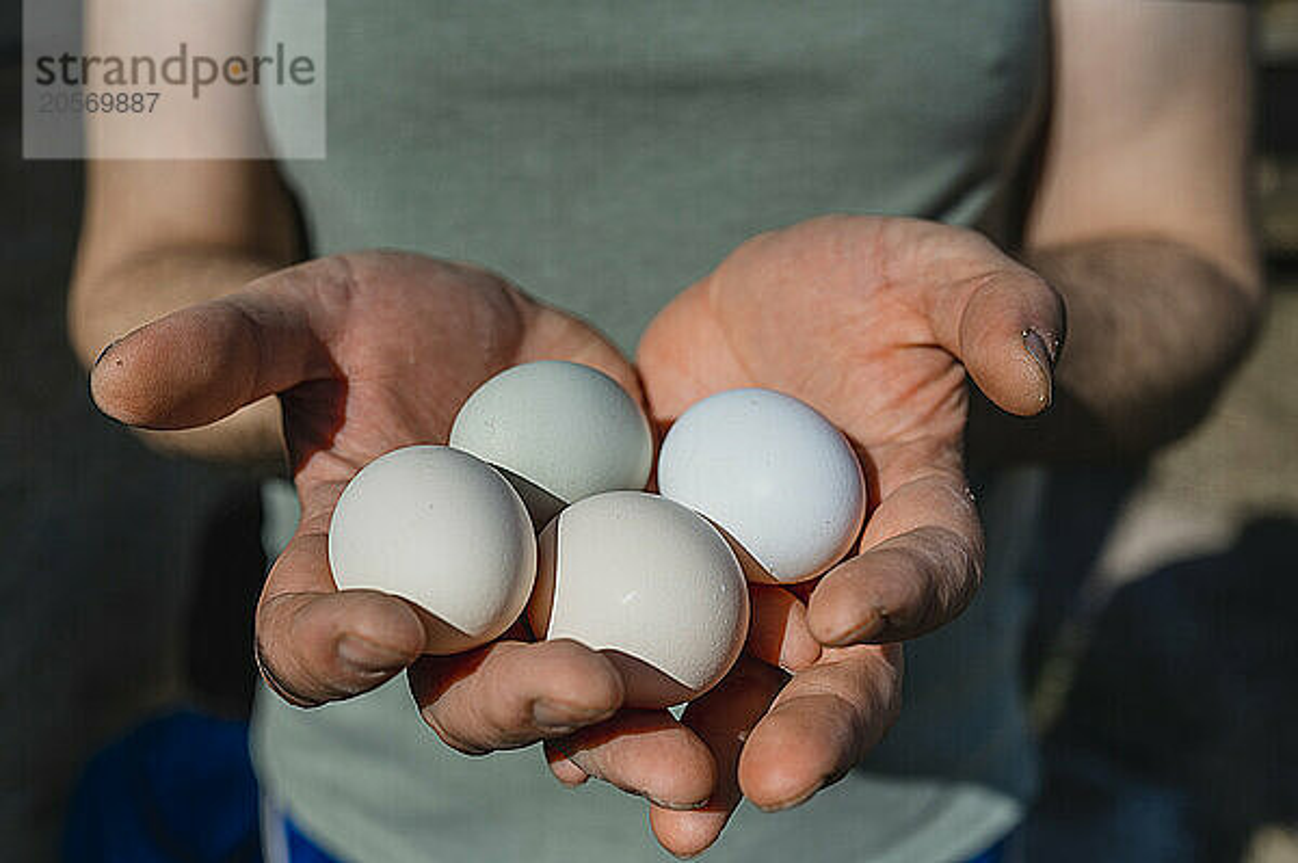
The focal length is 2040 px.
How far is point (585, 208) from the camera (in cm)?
51.5
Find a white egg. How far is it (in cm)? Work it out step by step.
Position in the image: (643, 593)
Opposite edges: (554, 520), (732, 665)
Size in the image = √((732 - 554)² + (665 - 520)²) = 230 px
Physical size ≈ 4.6 cm
Depth = focal length · physical size / size in the image = 2040 · 4.6 / 230 = 40.8 cm
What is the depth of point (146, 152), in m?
0.53
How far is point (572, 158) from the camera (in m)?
0.51
